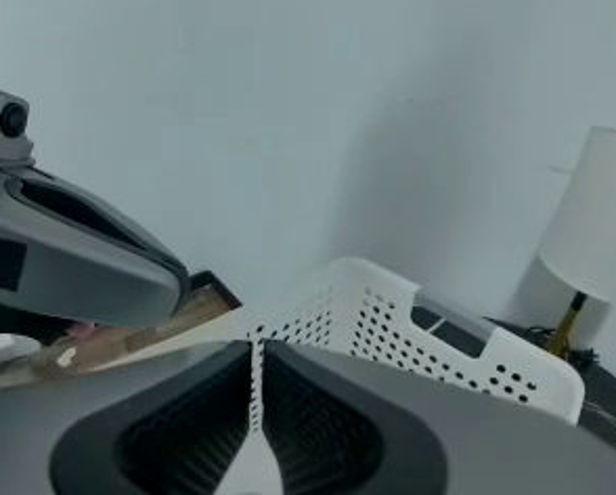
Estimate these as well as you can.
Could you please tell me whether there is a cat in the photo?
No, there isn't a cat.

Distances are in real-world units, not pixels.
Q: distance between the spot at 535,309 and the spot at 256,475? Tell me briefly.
Somewhere around 52.4 centimetres.

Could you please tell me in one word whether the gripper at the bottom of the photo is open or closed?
Closed

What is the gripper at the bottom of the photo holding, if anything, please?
Nothing that can be seen

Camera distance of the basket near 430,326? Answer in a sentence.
I'd say 31.6 centimetres.

